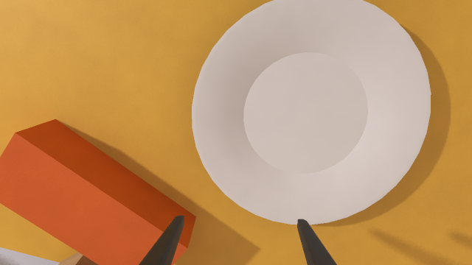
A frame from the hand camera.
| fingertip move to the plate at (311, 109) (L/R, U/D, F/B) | right by 44 mm, up by 31 mm and forward by 80 mm |
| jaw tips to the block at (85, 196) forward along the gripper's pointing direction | 46 mm |
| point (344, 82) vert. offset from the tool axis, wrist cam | up by 48 mm |
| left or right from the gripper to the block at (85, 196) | left |
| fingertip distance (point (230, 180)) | 70 mm |
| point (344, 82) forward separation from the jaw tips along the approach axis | 80 mm |
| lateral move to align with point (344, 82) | right by 63 mm |
